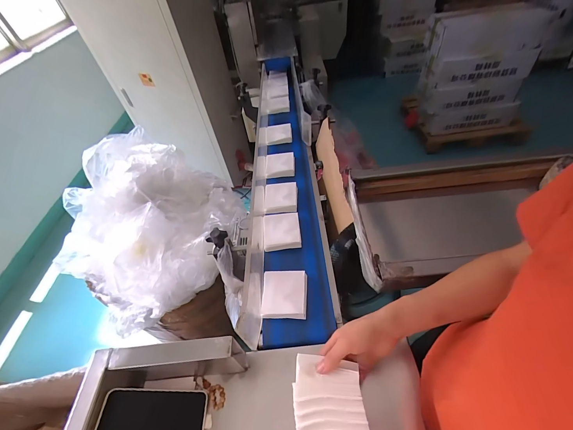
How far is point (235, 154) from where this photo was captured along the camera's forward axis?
6.768 feet

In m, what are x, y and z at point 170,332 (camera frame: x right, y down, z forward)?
(-0.457, 0.463, 1.047)

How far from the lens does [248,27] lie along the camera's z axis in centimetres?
138.5

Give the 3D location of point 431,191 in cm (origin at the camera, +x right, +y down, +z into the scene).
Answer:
(37.7, -6.2, 69.4)

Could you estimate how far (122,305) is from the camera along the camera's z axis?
843 millimetres

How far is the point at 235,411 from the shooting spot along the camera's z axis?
0.448 m

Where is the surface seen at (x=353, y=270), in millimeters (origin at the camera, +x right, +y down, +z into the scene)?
(304, 250, 1205)

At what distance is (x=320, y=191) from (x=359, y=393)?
1.784 feet

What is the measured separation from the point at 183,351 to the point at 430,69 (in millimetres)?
2822

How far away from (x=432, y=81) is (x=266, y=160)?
2050 mm

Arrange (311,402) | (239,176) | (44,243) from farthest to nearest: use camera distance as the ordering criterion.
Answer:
(239,176) → (44,243) → (311,402)

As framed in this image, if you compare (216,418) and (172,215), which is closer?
(216,418)

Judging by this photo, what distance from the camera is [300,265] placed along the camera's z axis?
60.8cm

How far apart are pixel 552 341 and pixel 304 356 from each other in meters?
0.307

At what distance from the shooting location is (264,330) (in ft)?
1.738

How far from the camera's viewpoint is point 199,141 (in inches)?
76.94

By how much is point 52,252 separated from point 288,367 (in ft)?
6.305

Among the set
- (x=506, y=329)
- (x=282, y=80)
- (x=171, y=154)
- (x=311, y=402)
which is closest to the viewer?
(x=506, y=329)

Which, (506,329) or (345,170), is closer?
(506,329)

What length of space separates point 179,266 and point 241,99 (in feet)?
2.563

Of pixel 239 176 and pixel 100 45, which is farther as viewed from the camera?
pixel 239 176

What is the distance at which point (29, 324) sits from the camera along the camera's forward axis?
1.578 metres

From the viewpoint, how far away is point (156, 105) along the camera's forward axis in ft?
5.671
